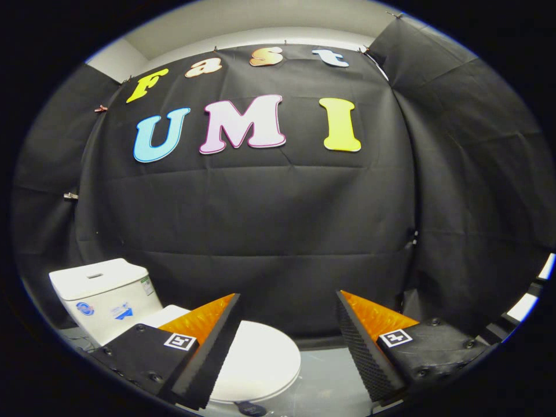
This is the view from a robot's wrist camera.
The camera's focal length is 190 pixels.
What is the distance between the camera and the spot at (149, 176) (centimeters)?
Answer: 73.2 cm
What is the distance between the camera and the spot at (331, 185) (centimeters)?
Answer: 72.7 cm
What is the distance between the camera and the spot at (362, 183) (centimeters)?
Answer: 72.6 cm
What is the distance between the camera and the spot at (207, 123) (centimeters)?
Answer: 74.9 cm
